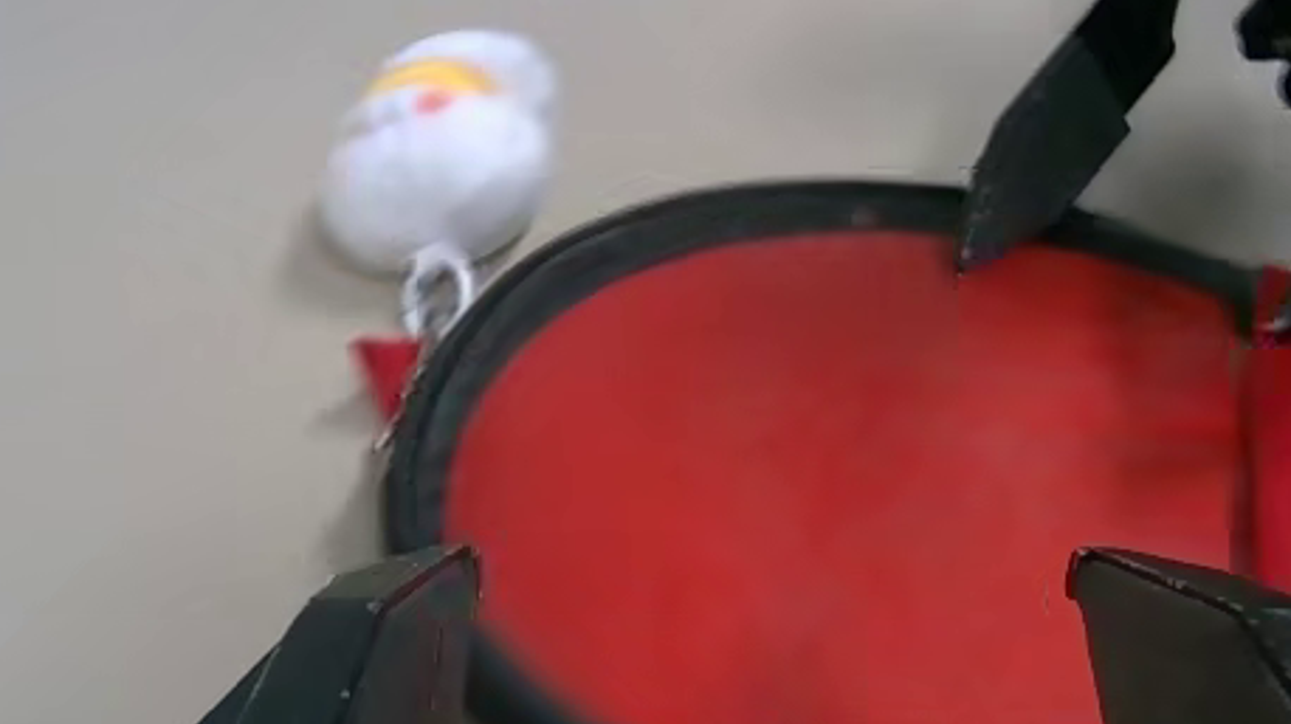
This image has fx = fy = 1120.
> Need depth of the charm @ (441, 145) from the camera. I need it in centimetres. Format: JSON
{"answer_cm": 25.1}
> Before the grasp: does the charm @ (441, 145) fit within a 10 cm grip aperture? Format: JSON
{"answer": true}
